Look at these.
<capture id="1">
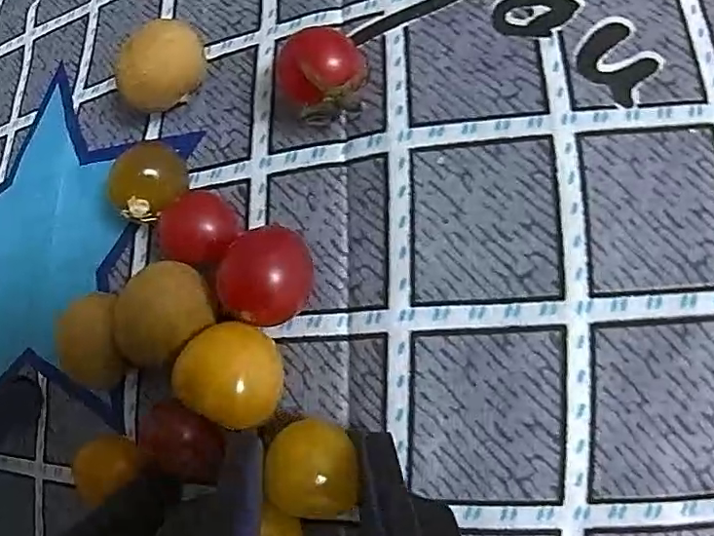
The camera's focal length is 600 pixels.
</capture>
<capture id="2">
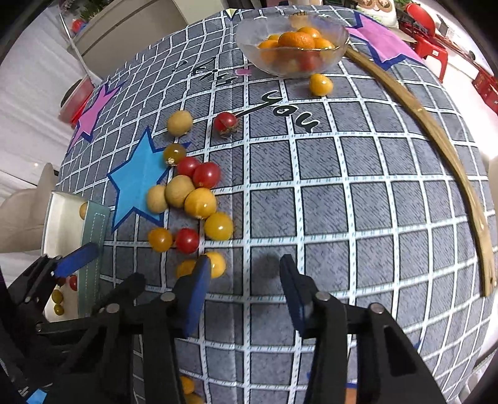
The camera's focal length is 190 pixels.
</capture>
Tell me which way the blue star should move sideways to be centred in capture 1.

Right

